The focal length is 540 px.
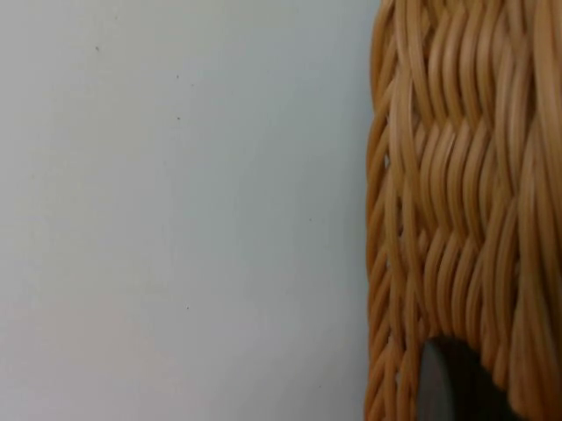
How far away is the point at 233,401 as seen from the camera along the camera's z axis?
23.5 centimetres

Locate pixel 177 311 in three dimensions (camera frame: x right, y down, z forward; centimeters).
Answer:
(-4.3, 3.7, 22.0)

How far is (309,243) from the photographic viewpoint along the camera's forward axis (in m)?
0.255

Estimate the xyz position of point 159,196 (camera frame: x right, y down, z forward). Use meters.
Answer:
(-0.049, -0.010, 0.212)

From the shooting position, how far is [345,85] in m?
0.258

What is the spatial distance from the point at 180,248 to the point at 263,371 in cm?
7.1

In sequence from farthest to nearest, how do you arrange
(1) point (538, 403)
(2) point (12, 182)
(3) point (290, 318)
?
(3) point (290, 318) > (2) point (12, 182) > (1) point (538, 403)

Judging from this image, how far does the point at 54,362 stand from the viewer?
0.644 ft

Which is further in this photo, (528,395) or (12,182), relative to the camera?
(12,182)

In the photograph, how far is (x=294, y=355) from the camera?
25.4 centimetres

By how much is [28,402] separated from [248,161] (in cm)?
12.4

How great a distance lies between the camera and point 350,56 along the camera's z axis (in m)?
0.259

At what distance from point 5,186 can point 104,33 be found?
65 mm

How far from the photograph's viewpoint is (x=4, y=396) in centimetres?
18.8

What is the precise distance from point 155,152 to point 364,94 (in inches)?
4.36

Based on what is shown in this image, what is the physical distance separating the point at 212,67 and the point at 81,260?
9.2cm

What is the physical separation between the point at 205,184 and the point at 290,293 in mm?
67

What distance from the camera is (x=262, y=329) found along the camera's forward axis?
245mm

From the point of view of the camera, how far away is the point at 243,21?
0.227 m

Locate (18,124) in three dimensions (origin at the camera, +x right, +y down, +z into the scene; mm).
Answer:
(-90, -33, 184)

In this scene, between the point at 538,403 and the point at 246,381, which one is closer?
the point at 538,403

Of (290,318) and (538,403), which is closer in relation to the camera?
(538,403)

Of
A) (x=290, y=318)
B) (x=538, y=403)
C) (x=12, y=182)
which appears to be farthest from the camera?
(x=290, y=318)
